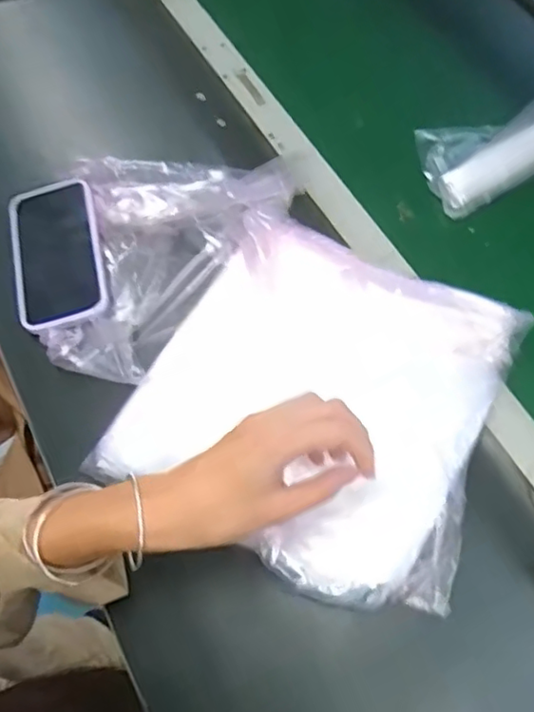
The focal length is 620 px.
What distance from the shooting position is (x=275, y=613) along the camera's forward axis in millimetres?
502

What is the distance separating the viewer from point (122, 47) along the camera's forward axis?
86.7 centimetres

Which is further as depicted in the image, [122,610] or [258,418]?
[122,610]

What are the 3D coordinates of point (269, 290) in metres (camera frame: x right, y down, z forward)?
(0.003, -0.055, 0.526)

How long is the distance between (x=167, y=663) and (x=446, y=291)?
366 millimetres

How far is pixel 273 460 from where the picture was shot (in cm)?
36.1

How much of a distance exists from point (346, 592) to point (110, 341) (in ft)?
0.88

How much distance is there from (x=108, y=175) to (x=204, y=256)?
14.6 cm

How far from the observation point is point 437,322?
0.47 metres

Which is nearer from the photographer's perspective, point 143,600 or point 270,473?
point 270,473

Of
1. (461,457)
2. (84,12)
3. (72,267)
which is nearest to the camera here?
(461,457)

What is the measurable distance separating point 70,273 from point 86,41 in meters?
0.45

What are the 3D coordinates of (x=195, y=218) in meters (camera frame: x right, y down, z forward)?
(-0.060, -0.117, 0.539)

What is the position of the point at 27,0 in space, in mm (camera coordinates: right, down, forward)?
(-277, -414, 762)

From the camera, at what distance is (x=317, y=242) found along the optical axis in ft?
1.67

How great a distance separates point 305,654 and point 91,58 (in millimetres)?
777

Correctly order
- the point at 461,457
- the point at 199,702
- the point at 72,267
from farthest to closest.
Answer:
the point at 72,267 → the point at 199,702 → the point at 461,457

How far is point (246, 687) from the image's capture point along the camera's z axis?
1.606 feet

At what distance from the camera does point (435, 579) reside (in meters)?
0.41

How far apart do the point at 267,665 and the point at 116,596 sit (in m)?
0.15

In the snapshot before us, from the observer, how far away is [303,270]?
0.51 m

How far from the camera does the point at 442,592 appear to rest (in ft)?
1.34

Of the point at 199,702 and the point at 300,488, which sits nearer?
the point at 300,488
